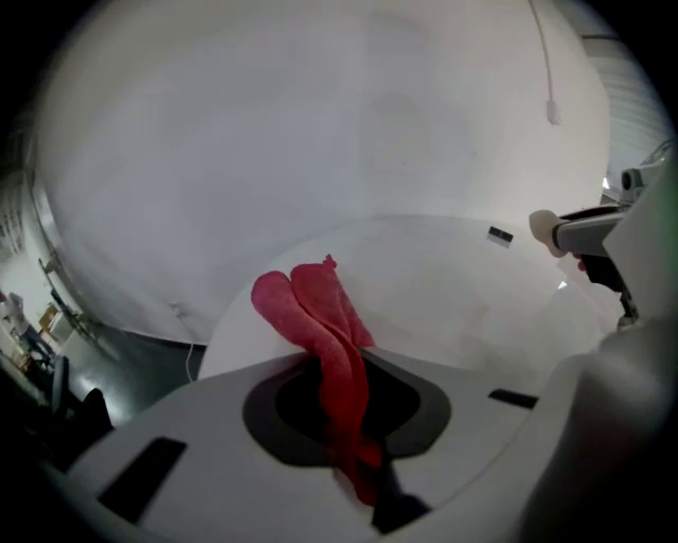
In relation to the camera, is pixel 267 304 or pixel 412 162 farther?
pixel 412 162

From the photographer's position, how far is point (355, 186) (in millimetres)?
362

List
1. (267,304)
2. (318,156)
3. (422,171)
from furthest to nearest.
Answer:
(422,171) > (318,156) > (267,304)

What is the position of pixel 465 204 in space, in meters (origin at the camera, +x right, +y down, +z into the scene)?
(0.397, -0.212, 0.408)

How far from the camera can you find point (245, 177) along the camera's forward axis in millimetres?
313

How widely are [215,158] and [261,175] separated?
12.6 cm

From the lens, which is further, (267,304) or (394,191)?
(394,191)

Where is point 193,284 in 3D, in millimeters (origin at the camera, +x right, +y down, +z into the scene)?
(-529, 50, 456)

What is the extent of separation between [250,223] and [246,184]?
3.93 inches

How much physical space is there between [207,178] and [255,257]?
9.72 inches

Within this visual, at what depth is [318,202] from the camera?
1.224 feet

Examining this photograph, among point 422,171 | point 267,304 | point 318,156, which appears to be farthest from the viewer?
point 422,171

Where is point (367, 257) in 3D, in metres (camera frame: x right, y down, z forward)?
(0.040, -0.020, 0.234)

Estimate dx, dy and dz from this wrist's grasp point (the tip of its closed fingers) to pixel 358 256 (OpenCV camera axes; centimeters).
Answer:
(2.0, -7.6, 12.7)

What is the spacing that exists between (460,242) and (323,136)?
0.38m

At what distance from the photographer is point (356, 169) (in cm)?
34.0

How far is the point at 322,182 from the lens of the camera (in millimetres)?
349

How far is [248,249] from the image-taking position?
415 mm

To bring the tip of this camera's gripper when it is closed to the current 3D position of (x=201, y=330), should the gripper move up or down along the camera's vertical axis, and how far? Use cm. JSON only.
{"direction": "down", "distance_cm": 22.3}

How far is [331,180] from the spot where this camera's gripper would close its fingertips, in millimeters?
361

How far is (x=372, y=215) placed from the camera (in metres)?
0.41

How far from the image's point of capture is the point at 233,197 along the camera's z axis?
1.093 feet

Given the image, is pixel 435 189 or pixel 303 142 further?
pixel 435 189

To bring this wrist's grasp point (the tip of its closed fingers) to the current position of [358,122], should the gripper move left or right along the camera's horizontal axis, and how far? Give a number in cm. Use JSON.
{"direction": "right", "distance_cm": 3.3}

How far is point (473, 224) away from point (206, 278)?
88.4 centimetres

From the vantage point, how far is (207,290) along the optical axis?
47.5cm
